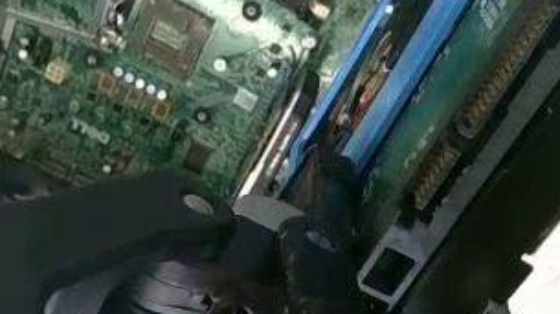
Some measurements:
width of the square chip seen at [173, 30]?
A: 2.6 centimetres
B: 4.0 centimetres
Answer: B
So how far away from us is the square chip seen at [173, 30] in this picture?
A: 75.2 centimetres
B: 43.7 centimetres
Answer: B
